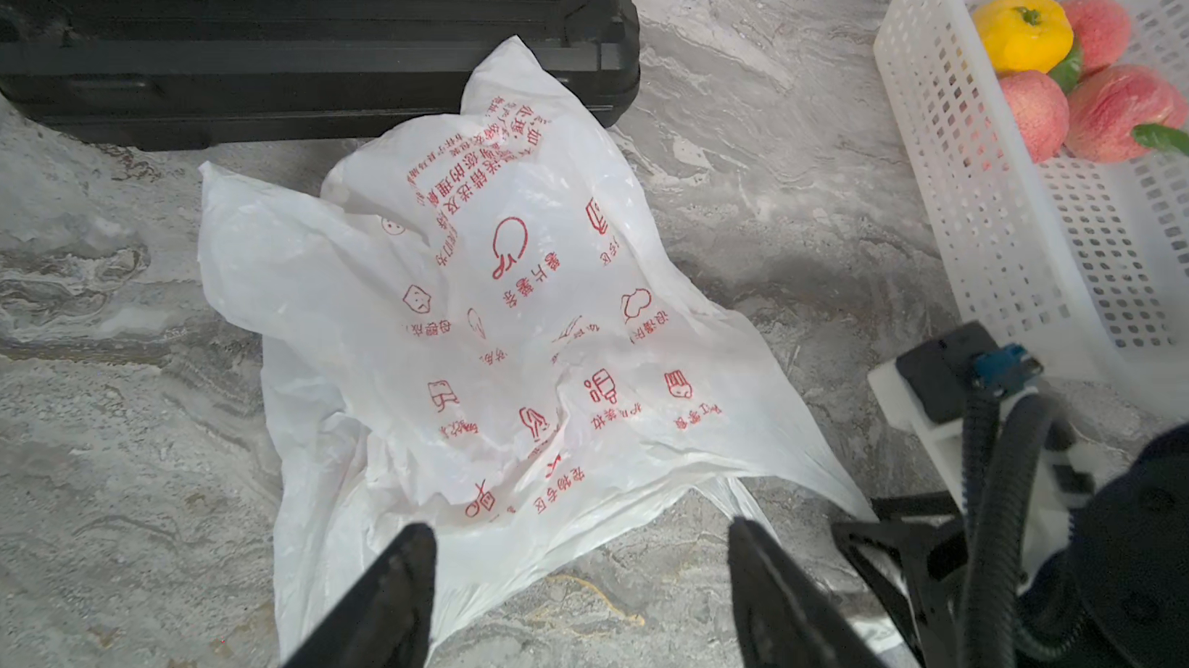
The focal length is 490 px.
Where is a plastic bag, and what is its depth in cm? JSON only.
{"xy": [503, 316], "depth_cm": 25.5}
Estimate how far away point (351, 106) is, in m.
0.306
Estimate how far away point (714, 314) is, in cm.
29.1
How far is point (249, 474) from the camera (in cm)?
27.0
